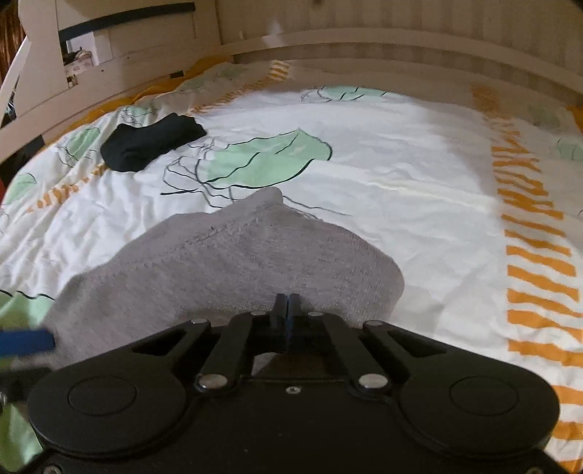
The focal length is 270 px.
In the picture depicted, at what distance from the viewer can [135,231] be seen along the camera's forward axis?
1.016 ft

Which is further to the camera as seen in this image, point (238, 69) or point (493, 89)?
point (238, 69)

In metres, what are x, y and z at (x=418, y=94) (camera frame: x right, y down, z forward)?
(0.358, -0.417, 0.649)

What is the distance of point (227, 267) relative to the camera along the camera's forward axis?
0.515ft

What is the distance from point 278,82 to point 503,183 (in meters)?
0.909

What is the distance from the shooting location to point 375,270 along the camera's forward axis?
0.141 meters

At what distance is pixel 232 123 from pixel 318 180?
38.4 centimetres

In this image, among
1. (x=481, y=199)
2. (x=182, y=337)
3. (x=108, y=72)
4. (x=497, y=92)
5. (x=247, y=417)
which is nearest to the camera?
(x=247, y=417)

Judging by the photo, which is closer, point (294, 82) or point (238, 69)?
point (294, 82)

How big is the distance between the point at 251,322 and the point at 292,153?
391mm

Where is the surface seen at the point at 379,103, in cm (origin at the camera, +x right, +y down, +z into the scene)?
(20.3, -32.2, 56.8)

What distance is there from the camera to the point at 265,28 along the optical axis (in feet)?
3.317

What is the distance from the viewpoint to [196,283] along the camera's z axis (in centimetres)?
15.2

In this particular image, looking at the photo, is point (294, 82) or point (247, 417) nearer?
point (247, 417)

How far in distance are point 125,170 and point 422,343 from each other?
0.592m

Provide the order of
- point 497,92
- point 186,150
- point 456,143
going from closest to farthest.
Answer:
point 456,143, point 186,150, point 497,92

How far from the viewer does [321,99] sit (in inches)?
26.83

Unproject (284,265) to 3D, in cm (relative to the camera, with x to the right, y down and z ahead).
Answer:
(-0.5, 1.5, 15.1)

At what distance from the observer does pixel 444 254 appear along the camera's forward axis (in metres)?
0.223

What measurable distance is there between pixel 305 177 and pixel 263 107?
0.400 metres

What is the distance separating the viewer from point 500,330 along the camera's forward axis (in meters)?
0.152

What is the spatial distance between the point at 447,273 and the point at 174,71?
4.394ft

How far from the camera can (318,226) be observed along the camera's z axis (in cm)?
16.5
